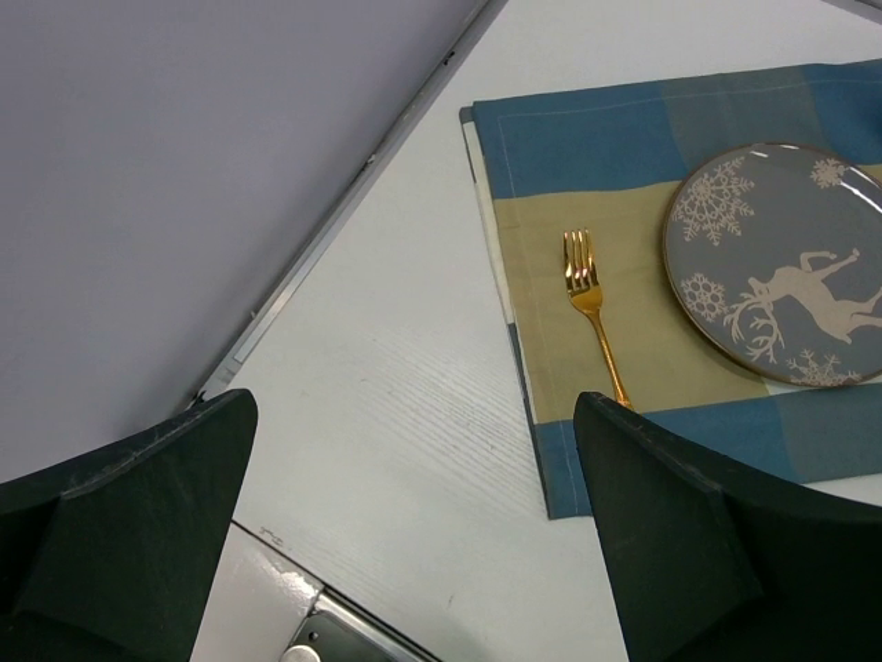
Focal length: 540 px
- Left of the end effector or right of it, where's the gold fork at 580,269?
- Right, I think.
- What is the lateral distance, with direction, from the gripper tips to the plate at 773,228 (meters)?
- Looks like 0.286 m to the right.
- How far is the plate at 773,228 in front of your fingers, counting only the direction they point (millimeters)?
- About 274 mm along the axis.
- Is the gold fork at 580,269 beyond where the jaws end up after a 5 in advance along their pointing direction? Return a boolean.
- true
